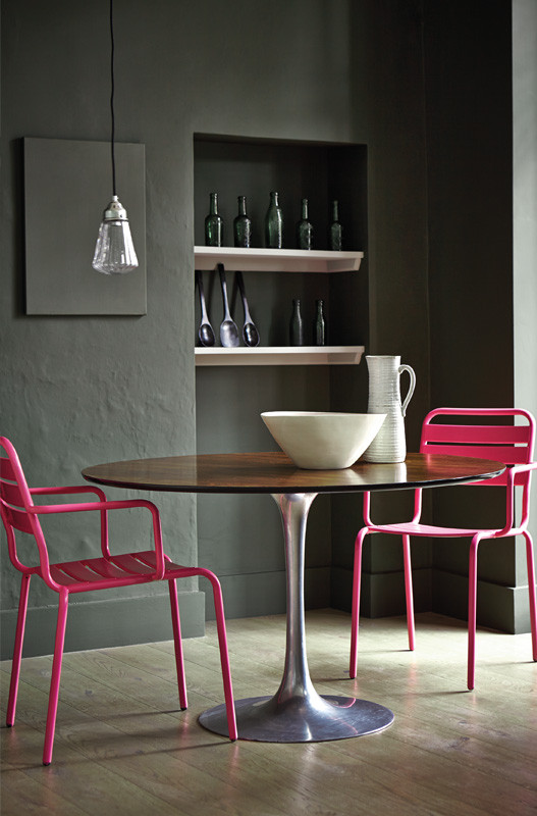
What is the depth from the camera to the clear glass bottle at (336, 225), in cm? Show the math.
Edge pixels: (336, 199), (336, 251)
Real span parallel to the image plane ~ 22.2 cm
Span in the image = 251 - 199 = 52 px
Focal length ~ 1050 px
Depth = focal length * real span / span in the image = 1050 * 22.2 / 52 = 448.3 cm
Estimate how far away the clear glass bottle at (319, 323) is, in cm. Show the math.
Edge pixels: (320, 299), (319, 346)
Real span parallel to the image plane ~ 20.4 cm
Span in the image = sqrt((320 - 319)**2 + (346 - 299)**2) = 47 px
Depth = focal length * real span / span in the image = 1050 * 20.4 / 47 = 455.7 cm
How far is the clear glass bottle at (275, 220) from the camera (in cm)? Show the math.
Edge pixels: (274, 191), (274, 249)
Real span parallel to the image plane ~ 24.3 cm
Span in the image = 249 - 191 = 58 px
Depth = focal length * real span / span in the image = 1050 * 24.3 / 58 = 439.9 cm
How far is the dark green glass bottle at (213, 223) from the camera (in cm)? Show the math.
Edge pixels: (213, 192), (213, 247)
Real span parallel to the image plane ~ 22.4 cm
Span in the image = 247 - 192 = 55 px
Depth = focal length * real span / span in the image = 1050 * 22.4 / 55 = 427.6 cm
